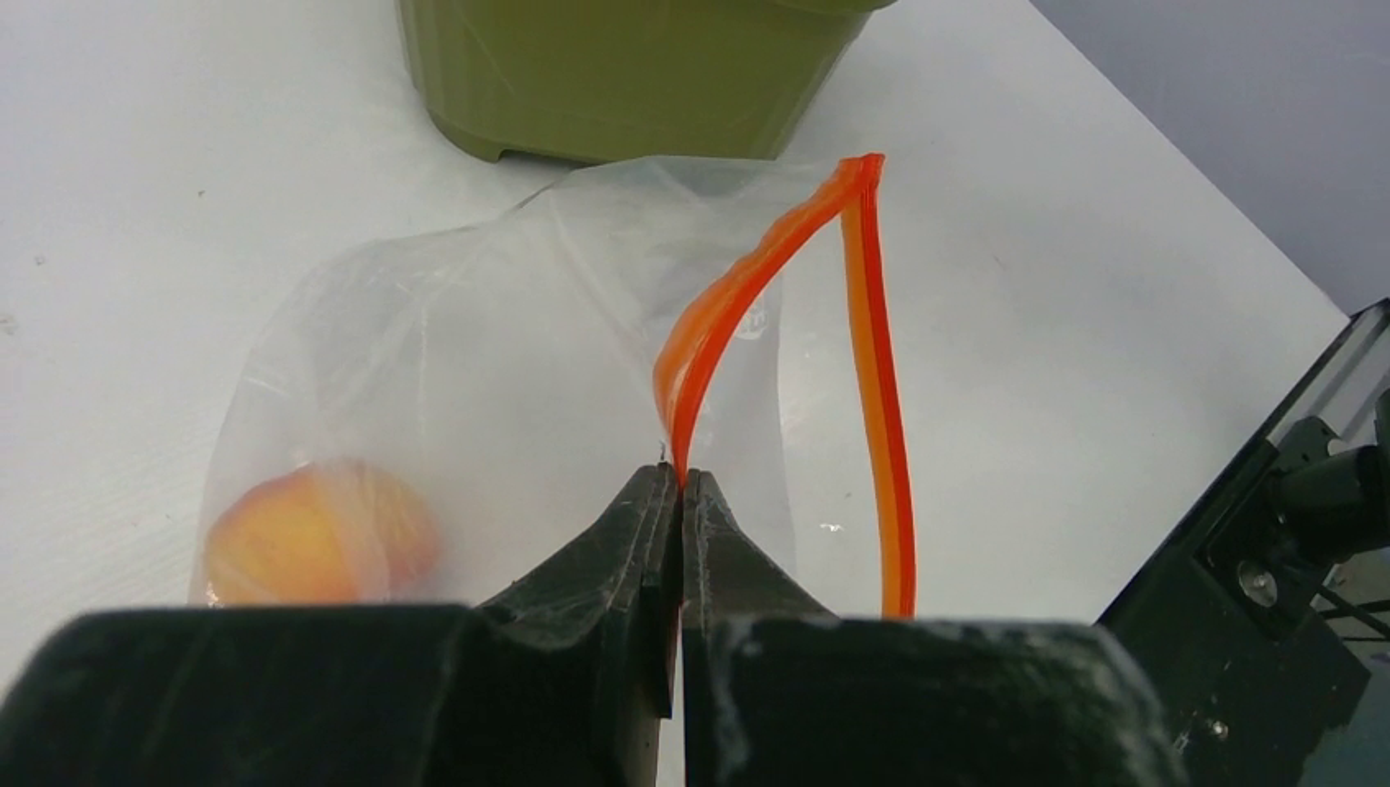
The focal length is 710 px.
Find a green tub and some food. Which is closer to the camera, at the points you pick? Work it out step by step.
Green tub: at (585, 81), depth ≈ 36.8 cm
Food: at (325, 540), depth ≈ 31.6 cm
Compare the depths: 31.6 < 36.8
Closer to the camera: food
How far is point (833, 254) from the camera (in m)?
0.48
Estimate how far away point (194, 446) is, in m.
0.32
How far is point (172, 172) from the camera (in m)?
0.37
